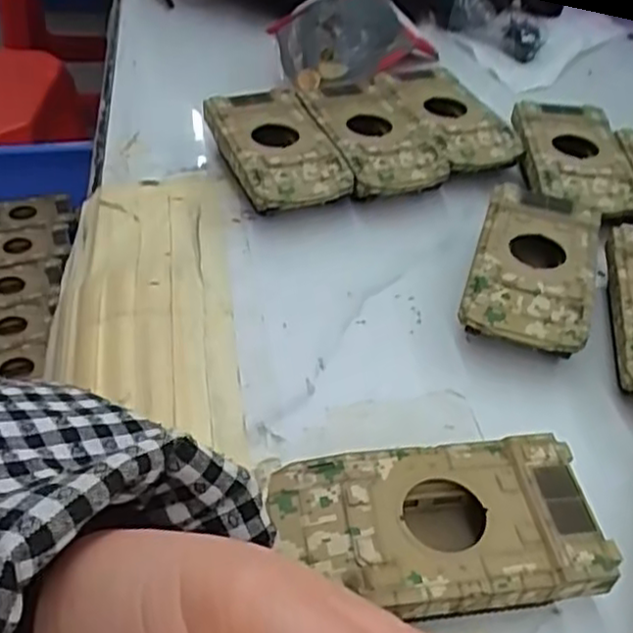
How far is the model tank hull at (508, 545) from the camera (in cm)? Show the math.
Opposite edges: (277, 548), (593, 515)
Real span ≈ 9.6 cm
Apparent span = sqrt((593 - 277)^2 + (548 - 515)^2) = 318 px
Focal length ≈ 730 px
Distance = focal length * real span / apparent span = 730 * 9.6 / 318 = 22.0 cm
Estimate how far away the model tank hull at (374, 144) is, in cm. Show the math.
Opposite edges: (298, 91), (448, 176)
Real span ≈ 9.2 cm
Apparent span = sqrt((448 - 298)^2 + (176 - 91)^2) = 172 px
Distance = focal length * real span / apparent span = 730 * 9.2 / 172 = 39.0 cm
